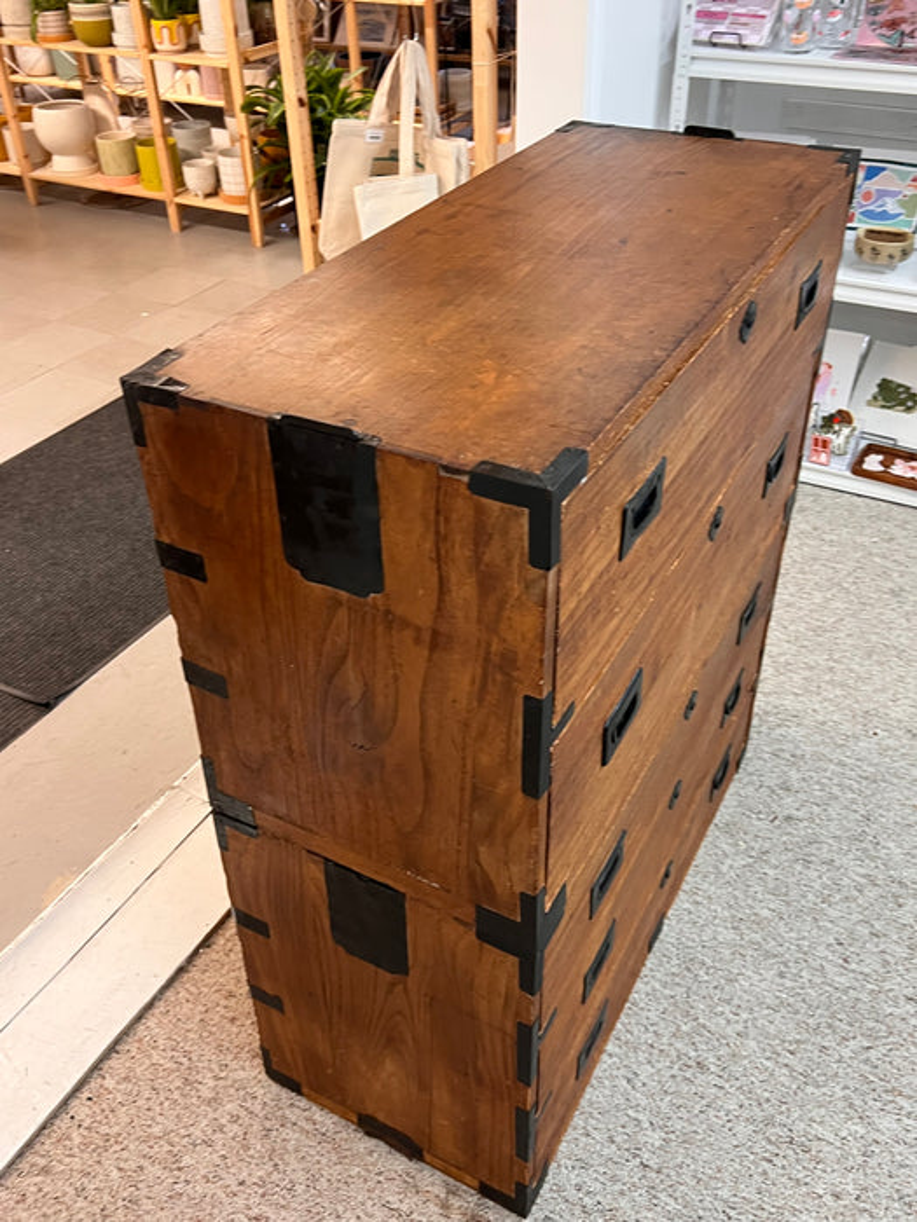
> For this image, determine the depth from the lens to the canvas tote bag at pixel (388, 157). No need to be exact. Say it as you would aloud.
Three hundred sixty-nine centimetres.
